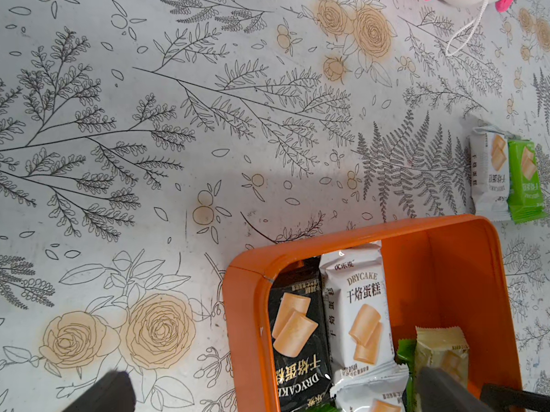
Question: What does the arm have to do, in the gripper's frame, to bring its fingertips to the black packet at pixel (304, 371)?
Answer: 20 millimetres right, 64 millimetres down, 52 millimetres forward.

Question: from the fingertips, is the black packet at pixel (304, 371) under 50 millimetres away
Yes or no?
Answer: No.

